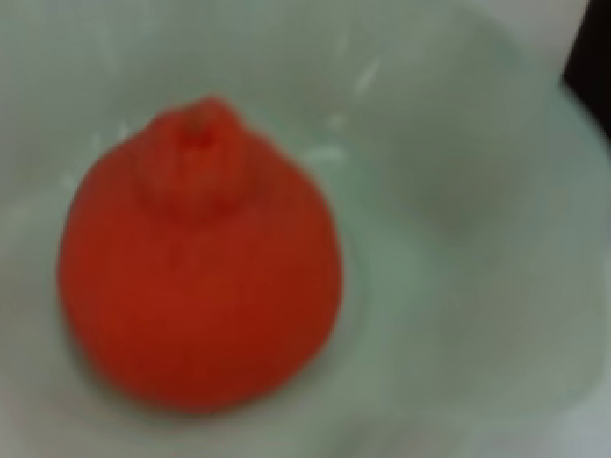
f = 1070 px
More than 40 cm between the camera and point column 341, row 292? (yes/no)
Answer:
No.
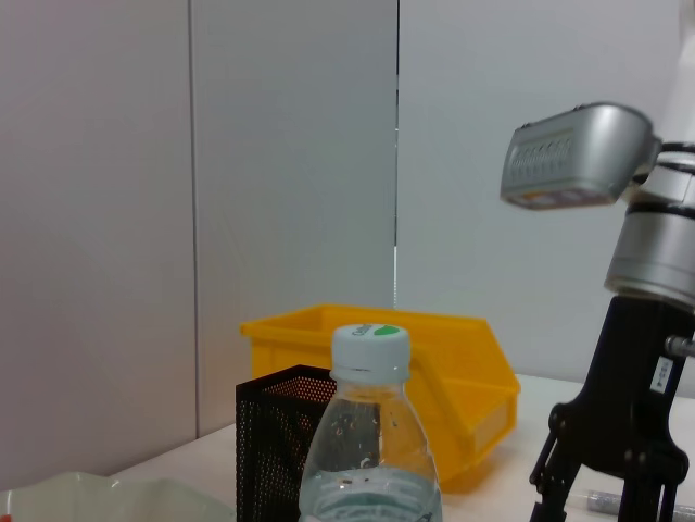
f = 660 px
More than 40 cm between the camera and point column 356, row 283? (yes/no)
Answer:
Yes.
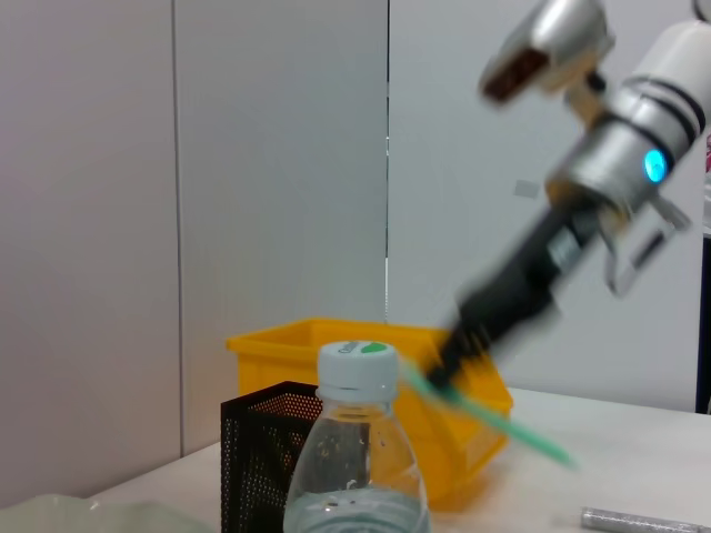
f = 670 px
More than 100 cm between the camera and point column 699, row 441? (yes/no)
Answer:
No.
